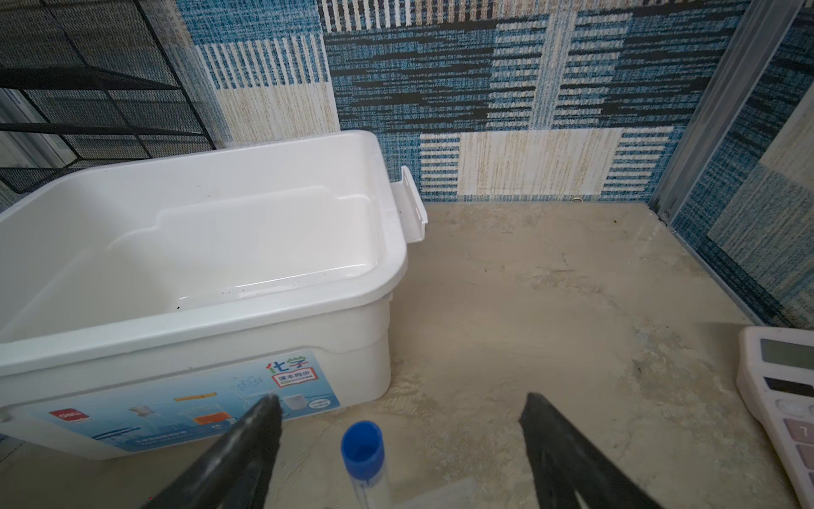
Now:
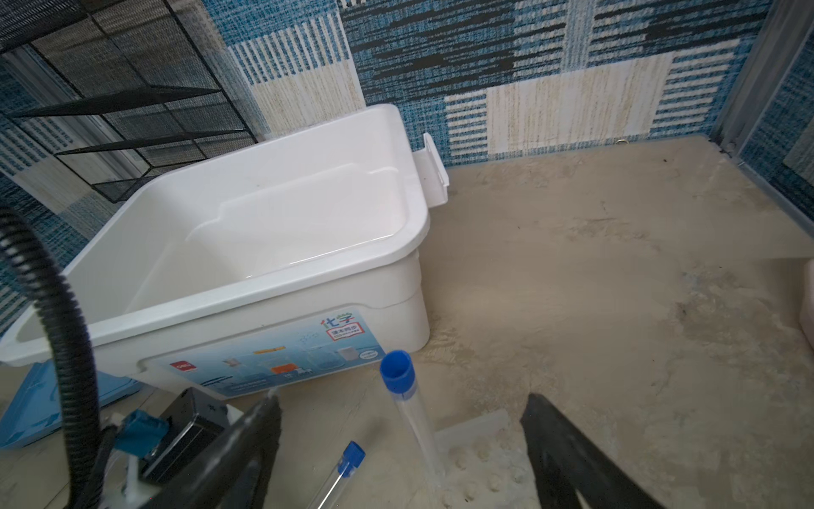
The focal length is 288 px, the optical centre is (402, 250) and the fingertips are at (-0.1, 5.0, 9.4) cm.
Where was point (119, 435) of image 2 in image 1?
out of view
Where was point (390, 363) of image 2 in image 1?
[355, 436]
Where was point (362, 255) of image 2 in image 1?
[330, 293]
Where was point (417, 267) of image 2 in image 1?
[387, 309]
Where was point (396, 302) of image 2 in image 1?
[360, 347]
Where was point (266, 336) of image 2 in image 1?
[193, 380]
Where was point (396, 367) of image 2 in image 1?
[362, 442]
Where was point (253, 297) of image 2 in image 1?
[186, 335]
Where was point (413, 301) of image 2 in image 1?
[378, 346]
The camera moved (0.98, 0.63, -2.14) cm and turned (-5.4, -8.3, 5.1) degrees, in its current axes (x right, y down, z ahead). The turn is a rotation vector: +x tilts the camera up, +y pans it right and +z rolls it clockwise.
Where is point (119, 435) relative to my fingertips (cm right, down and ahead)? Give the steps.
Same point in image 1: out of view, so can't triangulate
Depth ≈ 12.7 cm
Right of the camera ≈ -12.6 cm
Down from the camera ≈ 7.7 cm
From the fingertips = (right, down, depth) - fingertips = (-12.6, 7.7, 12.7) - (-0.1, 5.0, 9.4) = (-12.5, 2.7, 3.3) cm
Between the fingers? no
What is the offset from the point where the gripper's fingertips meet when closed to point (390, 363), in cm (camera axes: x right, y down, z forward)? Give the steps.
Same point in image 1: (355, 436)
Lens distortion: small
Corrected for the turn = (355, 436) rotated by (5.4, 8.3, -5.1) degrees = (413, 400)
Shift in y = 400 - 363 = 37 px
Pixels from centre = 400 - 250 = 150 px
Depth = (focal length * move down - pixels from centre * move ahead) / shift = (288 * 0.63 - 150 * (-2.14)) / 37 = (181.44 - (-321)) / 37 = 502.44 / 37 = 13.6 cm
Right of the camera ≈ -0.6 cm
Down from the camera ≈ 5.0 cm
From the fingertips = (right, down, depth) - fingertips = (-0.6, 5.0, 13.6) - (-0.1, 5.0, 9.4) = (-0.5, 0.0, 4.2) cm
Between the fingers? no
